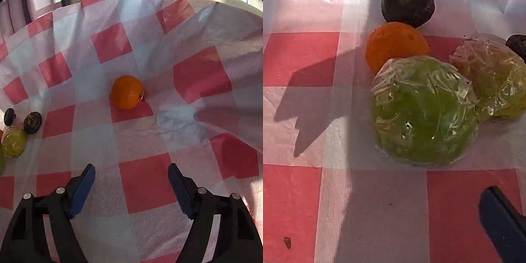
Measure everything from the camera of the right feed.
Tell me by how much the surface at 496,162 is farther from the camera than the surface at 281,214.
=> 2.7 centimeters
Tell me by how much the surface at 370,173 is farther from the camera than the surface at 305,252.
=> 2.5 centimeters
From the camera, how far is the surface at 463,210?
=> 14.4 centimeters
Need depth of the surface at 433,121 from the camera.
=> 12.6 centimeters
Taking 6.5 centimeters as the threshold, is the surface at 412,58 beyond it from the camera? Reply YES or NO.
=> YES
